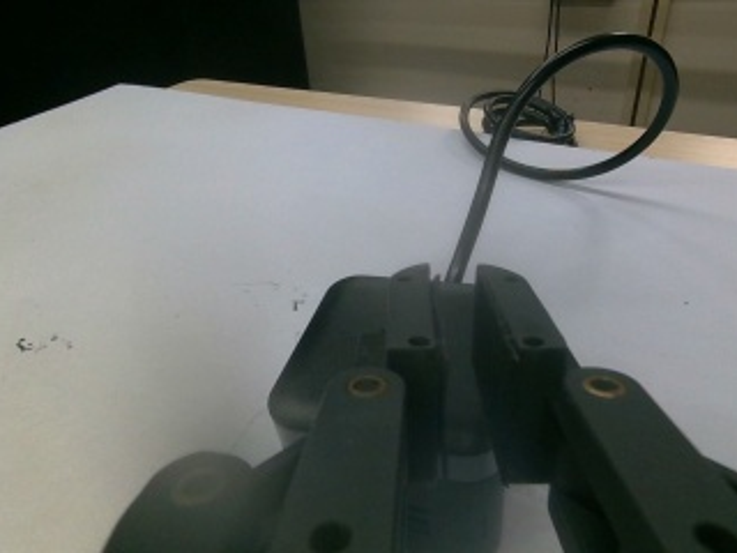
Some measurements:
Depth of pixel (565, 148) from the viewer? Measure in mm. Its depth is about 344 millimeters.
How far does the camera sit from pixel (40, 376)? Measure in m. Roughly 0.232 meters.
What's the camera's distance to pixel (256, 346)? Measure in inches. It's about 9.0 inches away.
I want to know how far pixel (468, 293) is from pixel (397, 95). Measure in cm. approx 154.8 centimeters
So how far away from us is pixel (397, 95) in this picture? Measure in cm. About 157.7 centimeters from the camera.
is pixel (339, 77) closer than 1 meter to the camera nope
